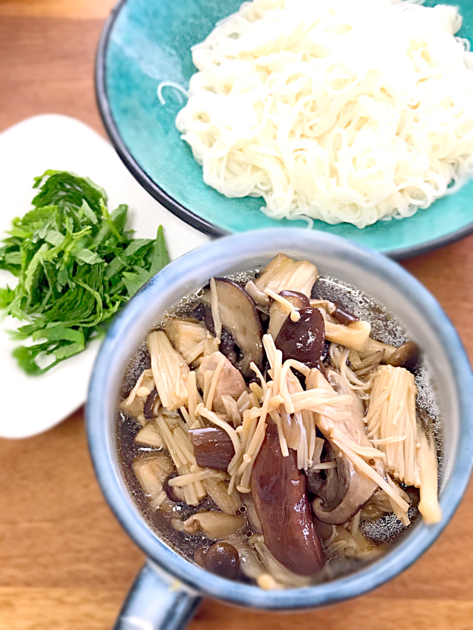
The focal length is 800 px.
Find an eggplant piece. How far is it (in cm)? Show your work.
Location: (285, 508)
Opposite edges: (270, 421), (304, 574)
Size in the image = √((304 - 270)² + (574 - 421)²) = 157 px
Physical size ≈ 5.1 cm
Distance = focal length · physical size / size in the image = 800 · 5.1 / 157 = 26.0 cm
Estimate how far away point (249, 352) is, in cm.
27.8
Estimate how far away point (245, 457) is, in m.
0.261
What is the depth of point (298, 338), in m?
0.269
